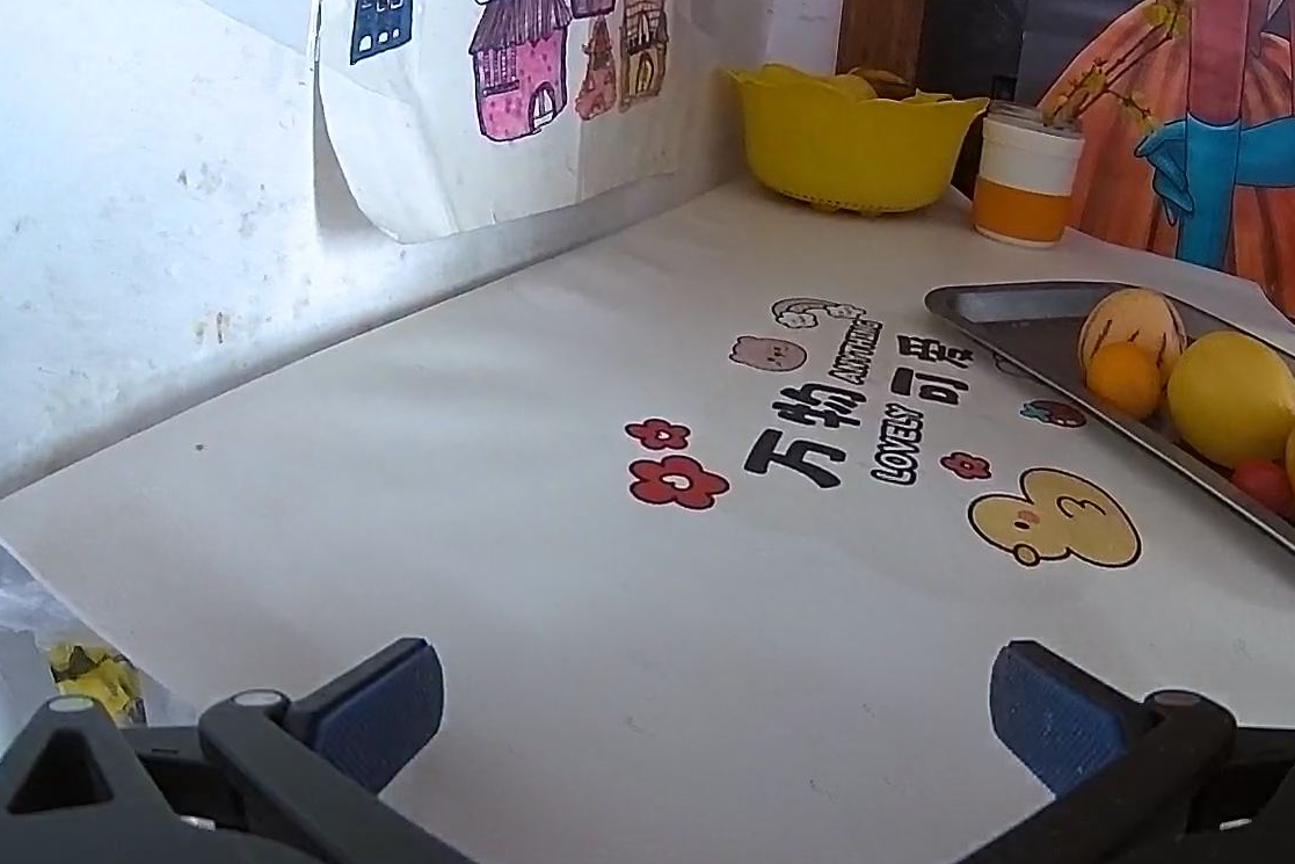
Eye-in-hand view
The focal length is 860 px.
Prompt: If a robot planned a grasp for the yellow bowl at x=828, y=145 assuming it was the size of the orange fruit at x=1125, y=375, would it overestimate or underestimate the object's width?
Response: underestimate

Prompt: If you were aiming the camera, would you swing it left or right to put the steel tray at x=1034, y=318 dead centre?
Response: right

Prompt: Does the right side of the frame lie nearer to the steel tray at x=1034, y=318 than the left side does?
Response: yes

